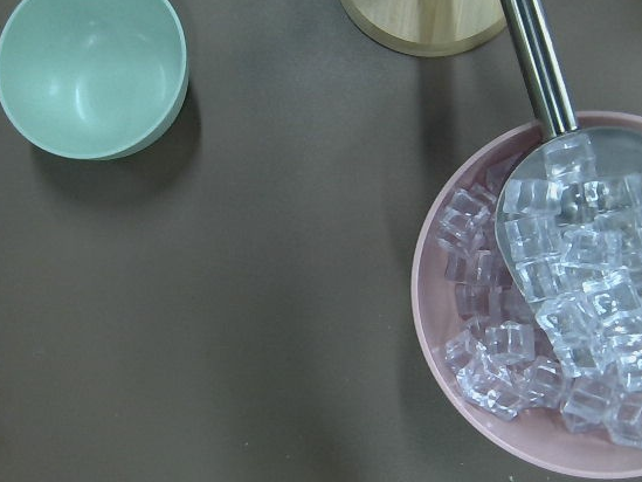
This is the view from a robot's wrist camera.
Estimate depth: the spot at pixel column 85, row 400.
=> 15.7 in
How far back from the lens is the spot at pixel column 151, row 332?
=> 15.8 in
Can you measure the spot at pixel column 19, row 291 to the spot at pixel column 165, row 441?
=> 6.4 in
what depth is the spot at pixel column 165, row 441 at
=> 15.5 in
